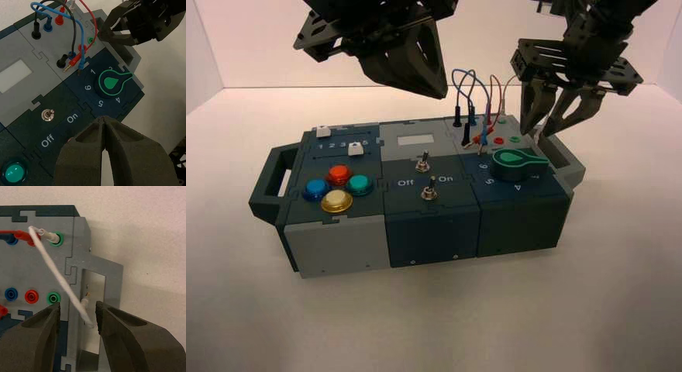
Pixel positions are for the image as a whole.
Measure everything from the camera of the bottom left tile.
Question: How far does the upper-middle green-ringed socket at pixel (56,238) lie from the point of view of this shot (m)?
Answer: 0.142 metres

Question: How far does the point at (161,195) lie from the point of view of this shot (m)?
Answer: 0.223 metres

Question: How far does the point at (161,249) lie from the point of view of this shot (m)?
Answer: 0.229 metres

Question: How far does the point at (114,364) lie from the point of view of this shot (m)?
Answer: 0.106 metres

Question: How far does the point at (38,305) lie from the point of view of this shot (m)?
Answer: 0.158 metres

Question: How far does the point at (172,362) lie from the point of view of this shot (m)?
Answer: 0.074 metres

